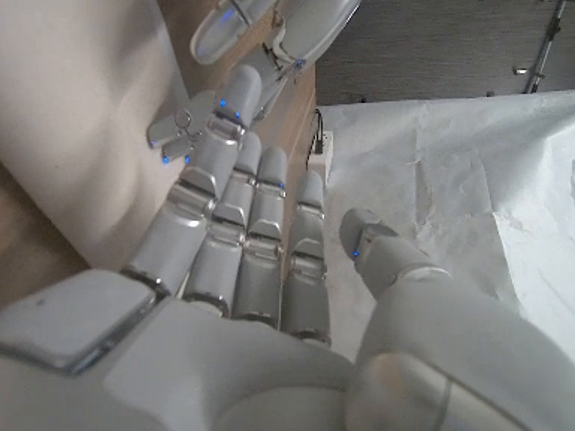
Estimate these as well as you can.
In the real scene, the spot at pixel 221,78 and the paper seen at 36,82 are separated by twenty centimetres, point to point.
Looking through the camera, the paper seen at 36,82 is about fifteen centimetres away.
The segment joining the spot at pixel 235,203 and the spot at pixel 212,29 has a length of ten centimetres.
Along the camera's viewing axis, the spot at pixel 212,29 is eighteen centimetres out.
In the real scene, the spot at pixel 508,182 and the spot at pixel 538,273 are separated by nineteen centimetres, point to point.
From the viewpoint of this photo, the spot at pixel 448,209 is sixty-two centimetres away.
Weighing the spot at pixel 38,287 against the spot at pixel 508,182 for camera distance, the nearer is the spot at pixel 38,287.
